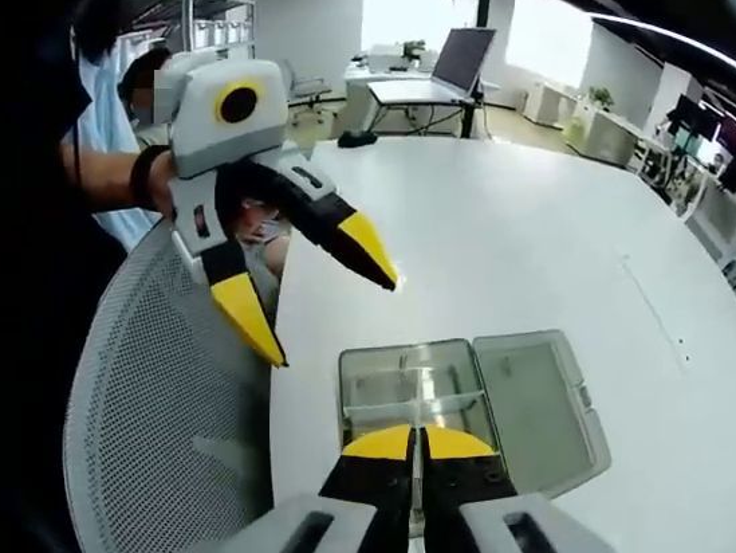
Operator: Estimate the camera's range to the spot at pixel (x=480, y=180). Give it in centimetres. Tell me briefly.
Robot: It's 52.9 cm away.
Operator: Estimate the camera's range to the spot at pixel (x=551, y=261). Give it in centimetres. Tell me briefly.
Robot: It's 36.7 cm away.
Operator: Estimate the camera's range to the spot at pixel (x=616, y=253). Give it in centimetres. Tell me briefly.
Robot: It's 38.1 cm away.
